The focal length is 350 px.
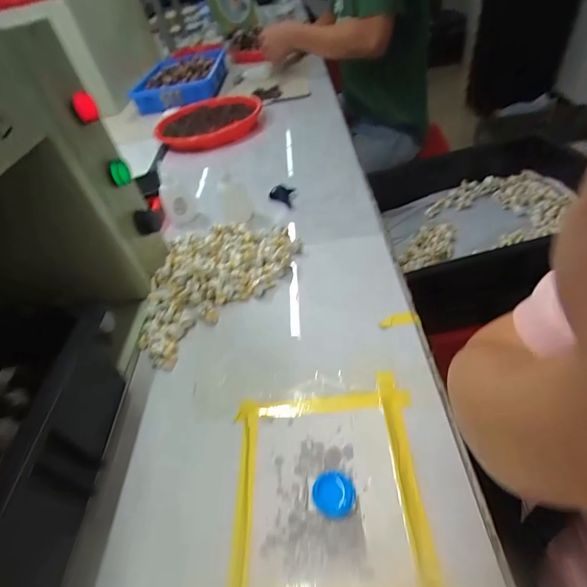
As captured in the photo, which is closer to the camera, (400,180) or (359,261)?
(359,261)

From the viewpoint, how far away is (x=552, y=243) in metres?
0.489

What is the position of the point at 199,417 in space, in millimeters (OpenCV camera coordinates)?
(-85, 112, 319)

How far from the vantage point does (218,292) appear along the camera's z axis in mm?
414

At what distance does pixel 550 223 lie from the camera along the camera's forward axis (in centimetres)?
61.9

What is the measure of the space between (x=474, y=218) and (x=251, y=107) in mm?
596

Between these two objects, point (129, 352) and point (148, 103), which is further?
point (148, 103)

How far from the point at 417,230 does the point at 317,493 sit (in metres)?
0.565

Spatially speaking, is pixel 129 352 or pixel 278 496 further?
pixel 129 352

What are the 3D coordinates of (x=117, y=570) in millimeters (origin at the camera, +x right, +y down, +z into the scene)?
(-127, 200, 255)

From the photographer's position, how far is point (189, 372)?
1.187 ft

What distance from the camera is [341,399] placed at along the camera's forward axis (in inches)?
12.13

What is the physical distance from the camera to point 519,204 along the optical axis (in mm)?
681

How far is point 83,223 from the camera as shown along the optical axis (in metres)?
0.358

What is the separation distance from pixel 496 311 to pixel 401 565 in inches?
18.80

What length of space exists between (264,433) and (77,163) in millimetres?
304

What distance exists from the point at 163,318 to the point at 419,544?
1.048ft

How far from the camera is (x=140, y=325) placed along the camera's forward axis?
40.2 centimetres

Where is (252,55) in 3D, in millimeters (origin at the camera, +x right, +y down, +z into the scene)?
(-158, -922, 1372)

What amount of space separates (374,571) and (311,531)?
0.045 m

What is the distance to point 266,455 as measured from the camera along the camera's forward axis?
0.937 feet

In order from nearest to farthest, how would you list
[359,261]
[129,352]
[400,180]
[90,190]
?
[90,190]
[129,352]
[359,261]
[400,180]

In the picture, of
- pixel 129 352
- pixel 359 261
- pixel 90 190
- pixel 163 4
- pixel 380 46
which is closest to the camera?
pixel 90 190
